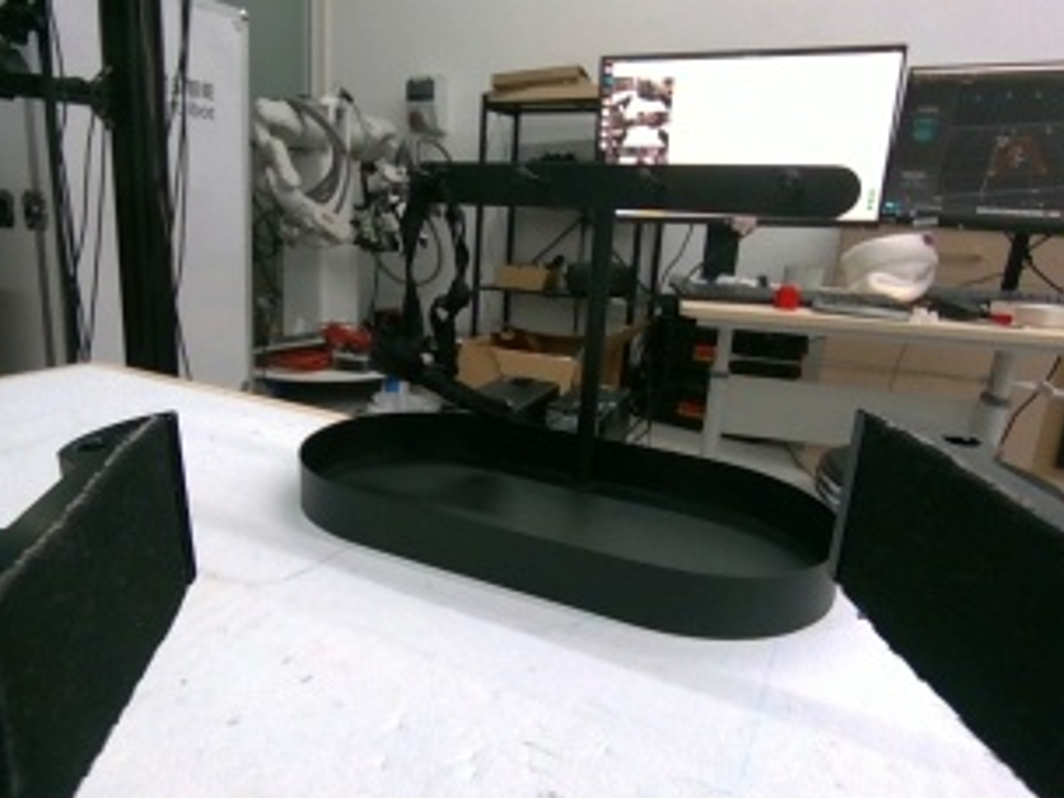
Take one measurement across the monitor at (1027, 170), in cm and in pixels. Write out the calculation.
Actual size ≈ 31.6 cm
Endpoints: (1027, 64), (1027, 232)
Size in pixels = 232 − 64 = 168 px
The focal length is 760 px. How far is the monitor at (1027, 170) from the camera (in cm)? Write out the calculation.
Distance from the camera = focal length × actual size / size in pixels = 760 × 31.6 / 168 = 143.0 cm
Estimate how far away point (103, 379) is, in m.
0.706
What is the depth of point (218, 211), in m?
2.631
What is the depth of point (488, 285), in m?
3.351
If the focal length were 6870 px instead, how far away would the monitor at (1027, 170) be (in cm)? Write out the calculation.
Distance from the camera = focal length × actual size / size in pixels = 6870 × 31.6 / 168 = 1292.2 cm
